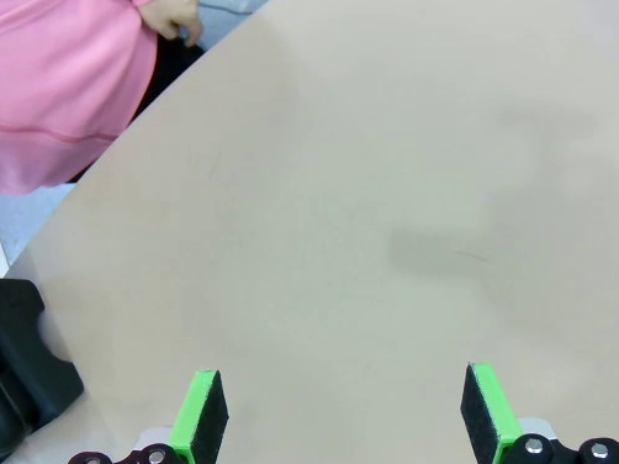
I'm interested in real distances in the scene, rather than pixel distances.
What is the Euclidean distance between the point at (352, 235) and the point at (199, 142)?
Around 178 mm, point to point.

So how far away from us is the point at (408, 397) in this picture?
About 363 mm.

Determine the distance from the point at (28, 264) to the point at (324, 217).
My estimate is 424 mm.

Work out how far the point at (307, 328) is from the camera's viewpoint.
Depth: 393 mm.

